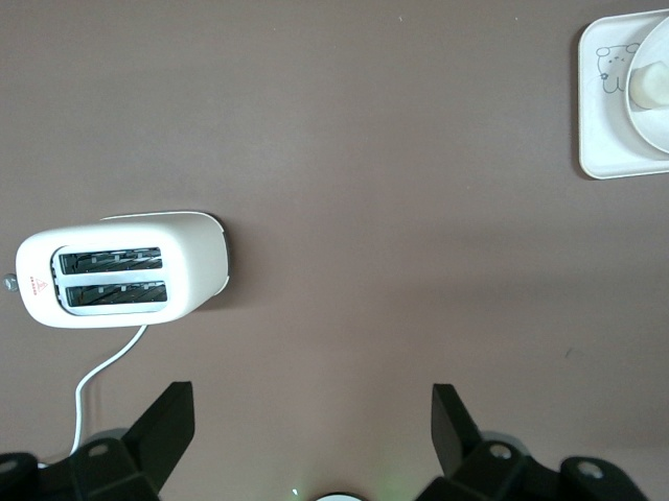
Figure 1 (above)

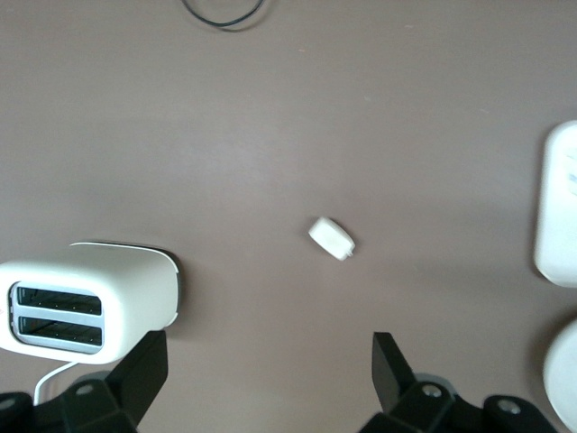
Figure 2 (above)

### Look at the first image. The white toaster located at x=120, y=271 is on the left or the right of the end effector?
From what I can see, left.

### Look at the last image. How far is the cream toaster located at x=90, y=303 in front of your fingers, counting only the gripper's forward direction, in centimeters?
Around 30.1 cm to go.

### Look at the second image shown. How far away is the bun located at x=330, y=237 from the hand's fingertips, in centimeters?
Around 35.7 cm, I'd say.

